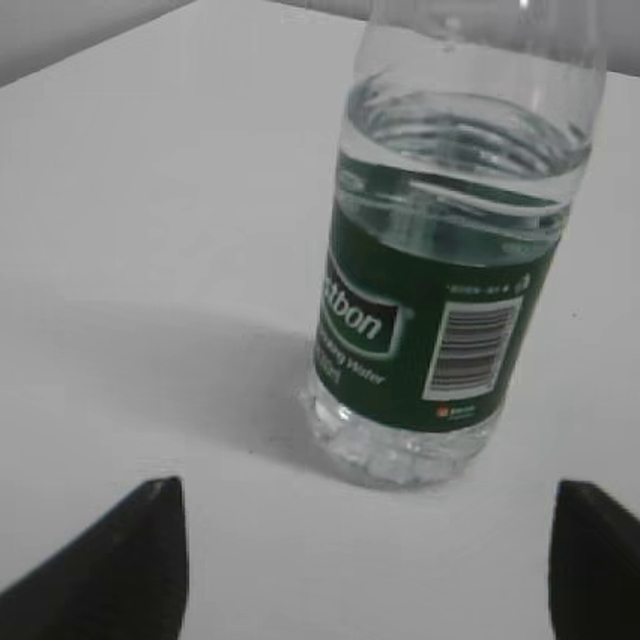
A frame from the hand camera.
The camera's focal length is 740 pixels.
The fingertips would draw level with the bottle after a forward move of 2.5 inches.
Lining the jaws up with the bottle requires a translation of 0.7 inches right and 0.9 inches up.
